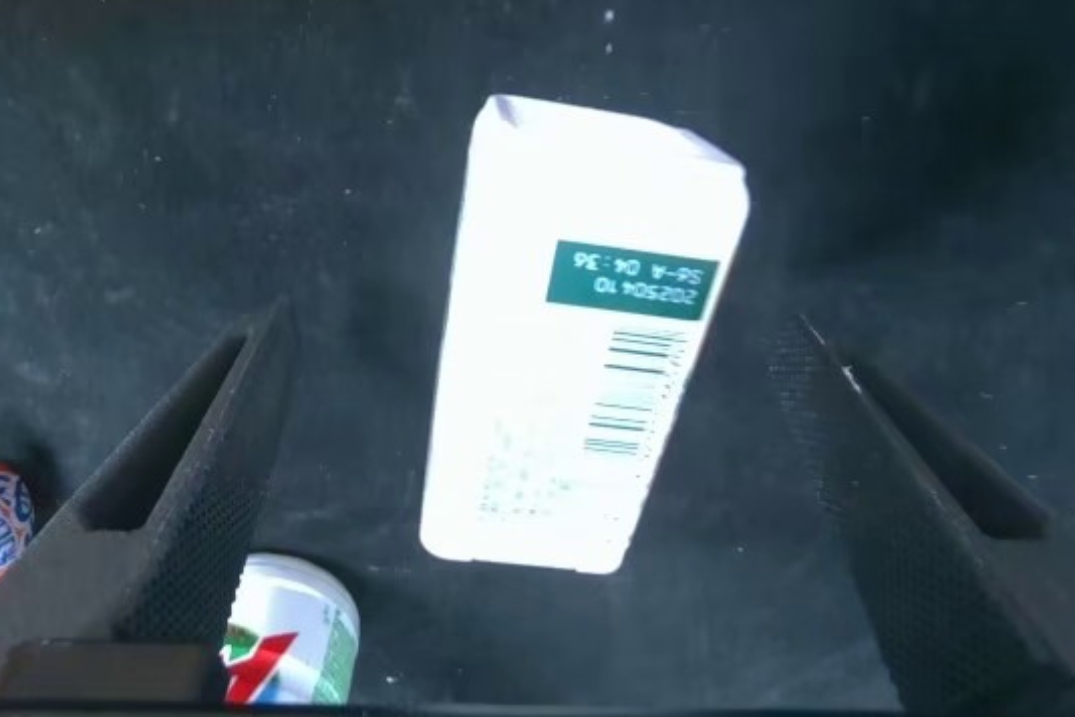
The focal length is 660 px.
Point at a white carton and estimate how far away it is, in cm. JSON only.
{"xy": [604, 206], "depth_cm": 8.9}
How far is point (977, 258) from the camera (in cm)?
13.4
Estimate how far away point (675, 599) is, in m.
0.191
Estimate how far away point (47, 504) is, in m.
0.177
